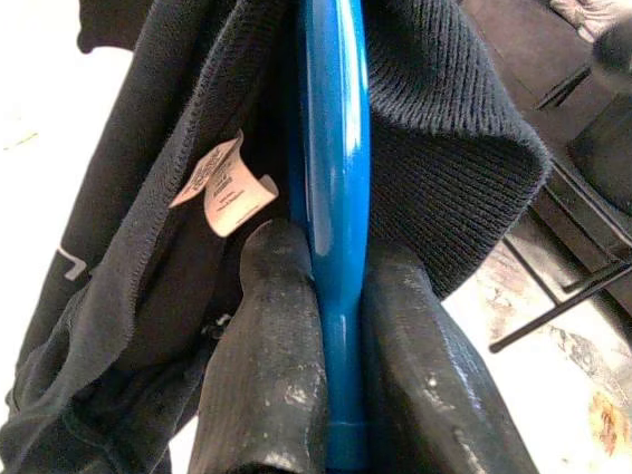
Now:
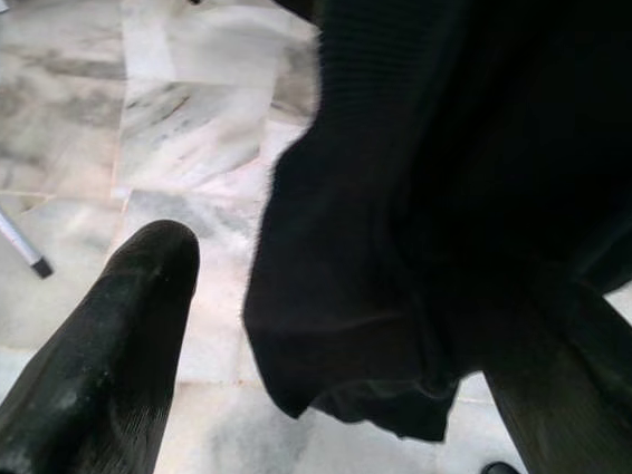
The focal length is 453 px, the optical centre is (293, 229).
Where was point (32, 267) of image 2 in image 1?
out of view
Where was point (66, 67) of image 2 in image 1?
out of view
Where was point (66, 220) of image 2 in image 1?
out of view
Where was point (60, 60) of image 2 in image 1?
out of view
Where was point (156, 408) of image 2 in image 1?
on the gripper
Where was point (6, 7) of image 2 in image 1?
out of view
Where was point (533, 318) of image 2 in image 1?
on the gripper
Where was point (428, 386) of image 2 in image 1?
on the gripper
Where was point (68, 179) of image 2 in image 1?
out of view
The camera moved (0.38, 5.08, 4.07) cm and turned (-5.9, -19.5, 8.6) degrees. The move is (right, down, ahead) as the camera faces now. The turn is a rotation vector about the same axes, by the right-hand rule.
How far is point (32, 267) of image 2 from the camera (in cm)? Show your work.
Same point in image 1: out of view, so can't triangulate
Estimated depth ≈ 78.2 cm
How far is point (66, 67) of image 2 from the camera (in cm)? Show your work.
Same point in image 1: out of view, so can't triangulate
Estimated depth ≈ 106.7 cm
